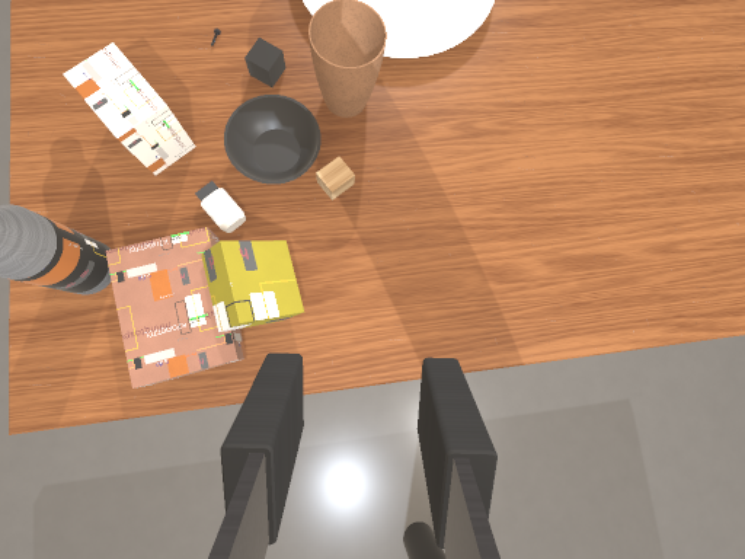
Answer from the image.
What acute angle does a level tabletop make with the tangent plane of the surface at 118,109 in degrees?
approx. 0°

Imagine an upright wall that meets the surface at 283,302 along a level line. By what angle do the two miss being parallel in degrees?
approx. 47°

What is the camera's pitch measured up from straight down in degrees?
approx. 10°

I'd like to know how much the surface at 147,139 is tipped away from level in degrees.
approx. 90°

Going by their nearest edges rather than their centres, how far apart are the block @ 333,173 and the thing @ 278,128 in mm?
approx. 8 mm

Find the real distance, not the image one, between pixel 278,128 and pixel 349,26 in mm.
approx. 127 mm

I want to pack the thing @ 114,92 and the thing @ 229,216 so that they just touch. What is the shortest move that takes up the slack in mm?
approx. 49 mm

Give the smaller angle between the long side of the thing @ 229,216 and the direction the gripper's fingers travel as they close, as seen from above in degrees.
approx. 47°

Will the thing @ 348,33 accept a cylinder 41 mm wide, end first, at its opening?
yep

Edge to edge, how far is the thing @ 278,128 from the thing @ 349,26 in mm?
approx. 23 mm

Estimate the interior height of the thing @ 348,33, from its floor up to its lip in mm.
approx. 96 mm

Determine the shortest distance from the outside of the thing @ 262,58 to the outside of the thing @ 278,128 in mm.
approx. 29 mm

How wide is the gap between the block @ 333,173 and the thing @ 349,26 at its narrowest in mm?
approx. 53 mm

